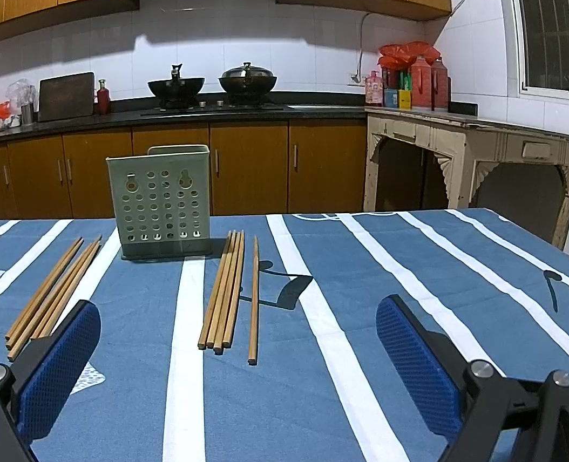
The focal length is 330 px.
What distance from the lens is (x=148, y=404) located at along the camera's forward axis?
217mm

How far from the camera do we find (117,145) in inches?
57.06

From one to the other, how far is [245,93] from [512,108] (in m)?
1.519

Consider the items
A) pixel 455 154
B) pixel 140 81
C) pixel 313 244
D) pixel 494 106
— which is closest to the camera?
pixel 313 244

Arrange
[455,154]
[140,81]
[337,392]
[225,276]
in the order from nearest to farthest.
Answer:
[337,392] < [225,276] < [455,154] < [140,81]

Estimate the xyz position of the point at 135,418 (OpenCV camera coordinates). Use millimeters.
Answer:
(-105, 143, 203)

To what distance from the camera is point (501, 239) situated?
20.94 inches

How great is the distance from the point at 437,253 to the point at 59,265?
560 millimetres

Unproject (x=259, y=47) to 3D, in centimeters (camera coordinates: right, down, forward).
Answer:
(-13.4, -117.7, 191.8)

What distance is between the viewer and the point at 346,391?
0.813 ft

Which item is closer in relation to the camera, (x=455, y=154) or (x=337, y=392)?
(x=337, y=392)

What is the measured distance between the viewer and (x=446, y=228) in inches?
23.12

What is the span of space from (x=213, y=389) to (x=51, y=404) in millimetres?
191

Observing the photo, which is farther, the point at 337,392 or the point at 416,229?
the point at 416,229

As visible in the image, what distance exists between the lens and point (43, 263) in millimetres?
394

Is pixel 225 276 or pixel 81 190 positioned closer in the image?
pixel 225 276

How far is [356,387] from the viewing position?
251mm

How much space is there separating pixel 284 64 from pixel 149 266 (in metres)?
1.942

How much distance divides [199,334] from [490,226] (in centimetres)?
59.0

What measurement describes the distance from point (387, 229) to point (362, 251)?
11.2 cm

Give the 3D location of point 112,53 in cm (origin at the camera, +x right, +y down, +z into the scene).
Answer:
(-110.0, -115.9, 173.5)

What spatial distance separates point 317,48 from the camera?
1982 millimetres

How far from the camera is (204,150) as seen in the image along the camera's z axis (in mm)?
438
